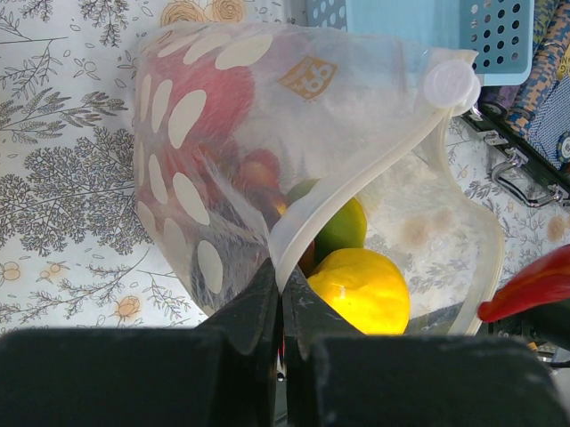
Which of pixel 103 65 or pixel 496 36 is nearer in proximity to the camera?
pixel 103 65

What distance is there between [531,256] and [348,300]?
466mm

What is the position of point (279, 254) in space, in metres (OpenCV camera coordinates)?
(-0.002, 0.012, 0.115)

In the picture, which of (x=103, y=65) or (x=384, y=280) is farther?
(x=103, y=65)

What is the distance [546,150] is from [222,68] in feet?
1.55

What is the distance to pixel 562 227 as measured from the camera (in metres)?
0.56

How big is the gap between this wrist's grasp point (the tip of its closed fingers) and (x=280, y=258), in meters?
0.04

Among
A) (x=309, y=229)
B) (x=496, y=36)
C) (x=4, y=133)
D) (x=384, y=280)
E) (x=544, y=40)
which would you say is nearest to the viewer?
(x=309, y=229)

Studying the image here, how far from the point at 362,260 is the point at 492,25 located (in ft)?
1.11

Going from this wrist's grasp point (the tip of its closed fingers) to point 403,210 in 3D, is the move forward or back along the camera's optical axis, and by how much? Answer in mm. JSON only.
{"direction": "forward", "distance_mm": 58}

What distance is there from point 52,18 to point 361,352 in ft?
1.16

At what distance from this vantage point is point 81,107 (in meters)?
0.30

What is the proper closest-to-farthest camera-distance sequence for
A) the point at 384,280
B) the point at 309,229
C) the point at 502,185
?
the point at 309,229 → the point at 384,280 → the point at 502,185

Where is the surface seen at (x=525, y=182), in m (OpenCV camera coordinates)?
(0.322, -0.041, 0.509)

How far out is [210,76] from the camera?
7.43 inches

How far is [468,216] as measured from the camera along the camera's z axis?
197 mm

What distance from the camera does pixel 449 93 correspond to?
12.7 centimetres

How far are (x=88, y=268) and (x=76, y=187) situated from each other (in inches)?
2.70

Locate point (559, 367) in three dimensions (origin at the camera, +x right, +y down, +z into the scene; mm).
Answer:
(420, 236, 575)

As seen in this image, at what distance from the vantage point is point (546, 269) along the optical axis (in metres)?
0.15

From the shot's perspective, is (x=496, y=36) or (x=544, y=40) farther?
(x=544, y=40)

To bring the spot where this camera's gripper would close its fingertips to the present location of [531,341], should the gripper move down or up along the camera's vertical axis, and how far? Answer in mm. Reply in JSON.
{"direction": "down", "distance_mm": 162}

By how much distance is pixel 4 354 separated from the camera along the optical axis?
3.3 cm

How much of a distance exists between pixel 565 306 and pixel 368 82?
0.53 m

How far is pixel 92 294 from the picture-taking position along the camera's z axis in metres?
0.32

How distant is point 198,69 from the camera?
20.0cm

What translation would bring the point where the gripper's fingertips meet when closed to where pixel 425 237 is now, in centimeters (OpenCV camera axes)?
(7.9, -0.7, 6.0)
